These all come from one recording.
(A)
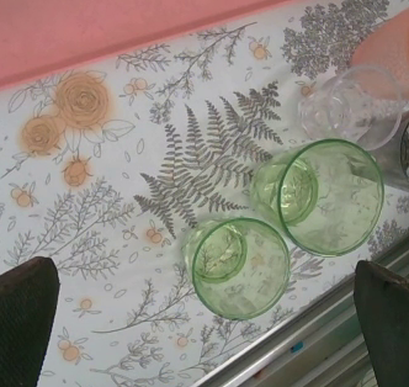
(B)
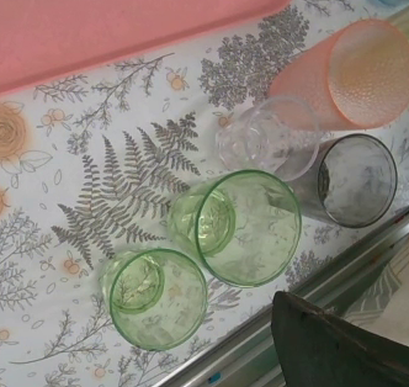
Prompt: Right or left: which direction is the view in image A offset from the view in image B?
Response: left

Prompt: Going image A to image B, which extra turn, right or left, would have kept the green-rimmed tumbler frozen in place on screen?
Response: left

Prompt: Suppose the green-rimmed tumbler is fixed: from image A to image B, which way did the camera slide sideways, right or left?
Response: right

